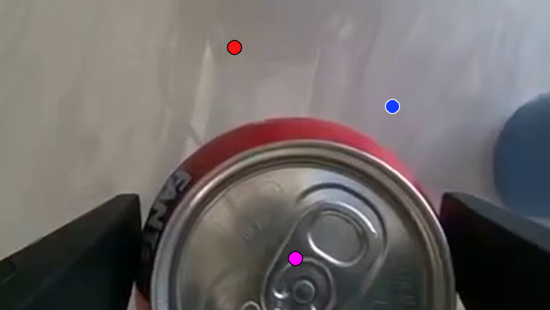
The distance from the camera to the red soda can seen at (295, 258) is 9 centimetres.
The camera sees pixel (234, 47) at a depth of 21 centimetres.
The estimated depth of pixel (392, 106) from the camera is 22 centimetres.
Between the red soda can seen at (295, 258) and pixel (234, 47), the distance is 14 centimetres.
